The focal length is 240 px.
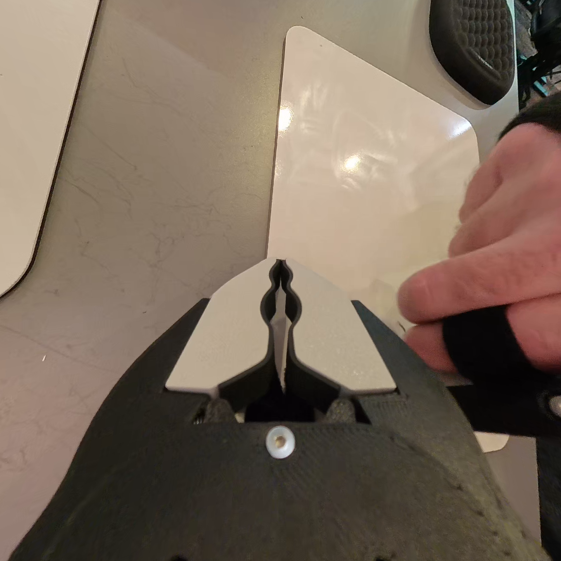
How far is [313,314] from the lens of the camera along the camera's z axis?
0.087 meters

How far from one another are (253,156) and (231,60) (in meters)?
0.071

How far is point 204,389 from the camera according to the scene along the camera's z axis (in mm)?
63

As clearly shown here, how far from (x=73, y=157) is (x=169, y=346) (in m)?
0.116

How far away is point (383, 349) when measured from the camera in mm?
74

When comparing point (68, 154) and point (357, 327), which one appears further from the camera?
point (68, 154)

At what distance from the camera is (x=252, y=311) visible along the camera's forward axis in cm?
8.8

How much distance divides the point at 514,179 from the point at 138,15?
219mm

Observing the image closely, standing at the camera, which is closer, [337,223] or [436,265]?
[436,265]

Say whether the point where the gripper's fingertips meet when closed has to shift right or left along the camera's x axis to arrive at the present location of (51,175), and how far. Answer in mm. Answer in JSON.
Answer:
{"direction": "left", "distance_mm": 108}

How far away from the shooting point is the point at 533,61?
176.1 cm

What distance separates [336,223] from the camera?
0.171 m

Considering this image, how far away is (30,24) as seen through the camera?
11.7 centimetres

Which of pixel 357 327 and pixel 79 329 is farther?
pixel 79 329

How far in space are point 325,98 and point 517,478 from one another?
348mm

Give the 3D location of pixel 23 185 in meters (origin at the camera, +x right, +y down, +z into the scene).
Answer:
(-0.116, -0.043, 0.106)

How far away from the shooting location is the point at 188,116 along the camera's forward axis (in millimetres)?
143

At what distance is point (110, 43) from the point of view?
133 millimetres

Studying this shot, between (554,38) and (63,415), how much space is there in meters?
2.938

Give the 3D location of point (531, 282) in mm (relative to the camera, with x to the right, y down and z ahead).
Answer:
(80, 1, 75)

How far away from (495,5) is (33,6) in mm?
474

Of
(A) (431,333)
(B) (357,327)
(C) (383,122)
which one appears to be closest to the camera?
(B) (357,327)

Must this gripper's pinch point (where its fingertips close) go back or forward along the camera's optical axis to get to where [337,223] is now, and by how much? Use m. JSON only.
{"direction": "forward", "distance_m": 0.028}

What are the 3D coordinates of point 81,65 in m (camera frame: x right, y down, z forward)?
(-0.104, -0.113, 0.123)

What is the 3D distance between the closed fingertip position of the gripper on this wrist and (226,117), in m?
0.103

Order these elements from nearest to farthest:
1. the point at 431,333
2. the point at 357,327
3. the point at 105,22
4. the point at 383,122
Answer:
the point at 357,327
the point at 431,333
the point at 105,22
the point at 383,122

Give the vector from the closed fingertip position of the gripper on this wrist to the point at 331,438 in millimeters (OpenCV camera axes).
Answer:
(10, 44, -93)
